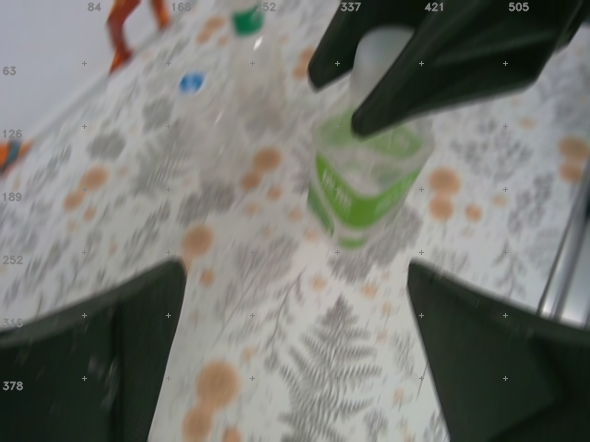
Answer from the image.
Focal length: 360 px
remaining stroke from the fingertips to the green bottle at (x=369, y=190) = 57 mm
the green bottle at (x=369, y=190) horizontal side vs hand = right
